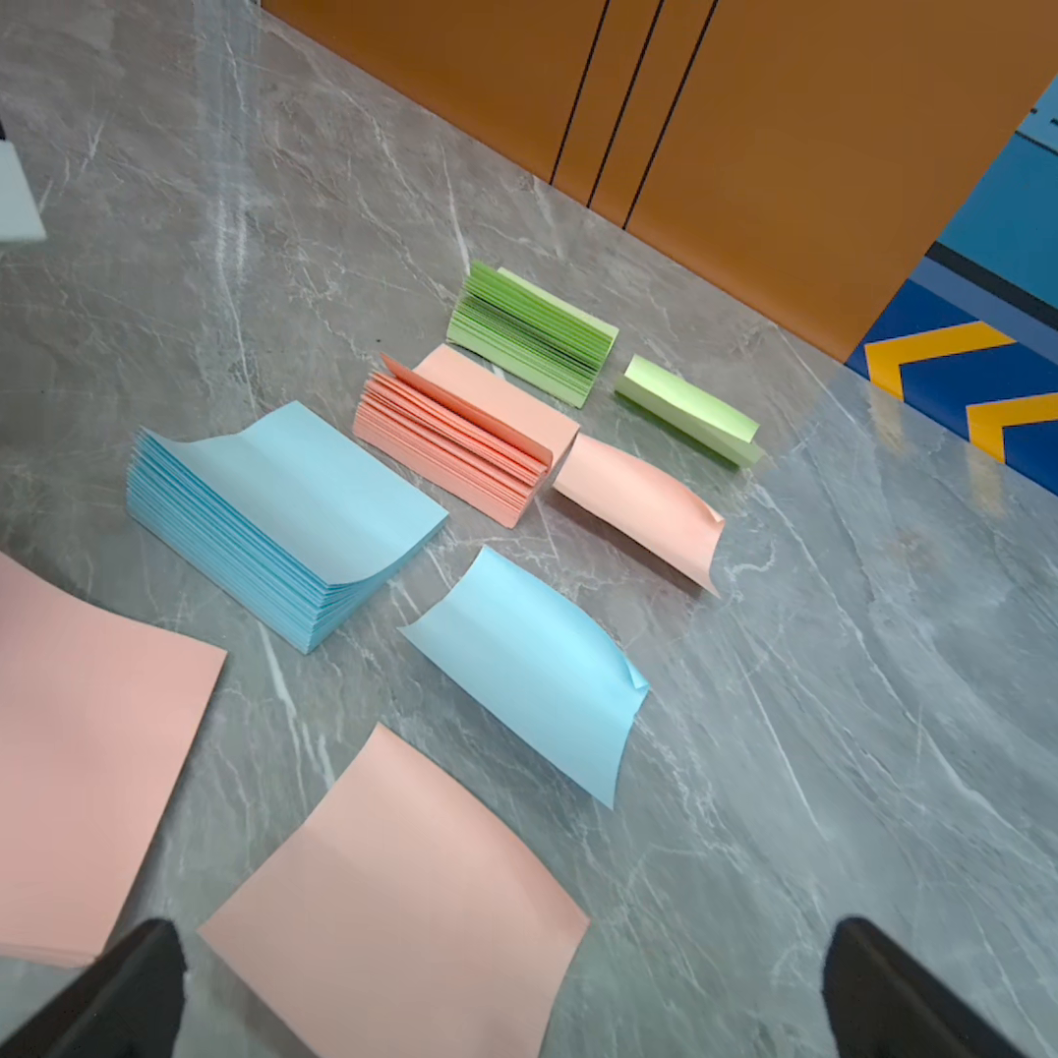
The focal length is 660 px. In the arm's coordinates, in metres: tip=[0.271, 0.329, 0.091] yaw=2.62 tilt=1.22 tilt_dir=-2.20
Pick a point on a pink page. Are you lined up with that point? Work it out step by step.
Pink page: pixel (397, 919)
Spot straight below the gripper: (412, 1054)
Gap right in the image ≈ -0.007 m
Gap up in the image ≈ 0.026 m
Image right, in the arm's axes = (cos(yaw), sin(yaw)) = (cos(2.62), sin(2.62)) = (-0.867, 0.498)
Image up, in the arm's axes = (-sin(yaw), cos(yaw)) = (-0.498, -0.867)
Move = gap right × image right + gap up × image up = -0.007 × (-0.867, 0.498) + 0.026 × (-0.498, -0.867) = (-0.007, -0.026) m
New position = tip + move = (0.271, 0.329) + (-0.007, -0.026) = (0.264, 0.303) m
Length of the move = √((-0.007)² + (-0.026)²) = 0.027 m
Lined up (within 0.02 m)? 0.027 ≥ 0.02, so no
